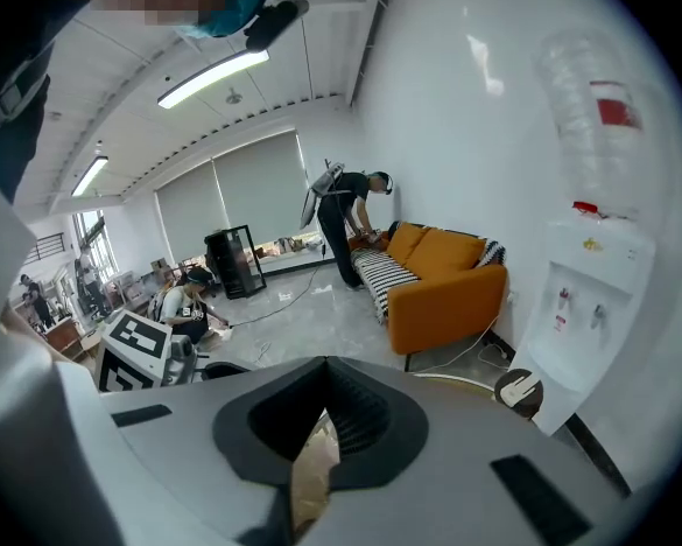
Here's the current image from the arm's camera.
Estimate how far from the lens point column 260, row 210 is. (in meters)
2.961m
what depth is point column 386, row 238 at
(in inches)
88.0in
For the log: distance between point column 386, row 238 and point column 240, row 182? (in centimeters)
279.0cm
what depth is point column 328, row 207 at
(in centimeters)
170.9cm
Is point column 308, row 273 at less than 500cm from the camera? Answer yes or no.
yes
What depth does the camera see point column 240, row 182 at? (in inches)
109.0in
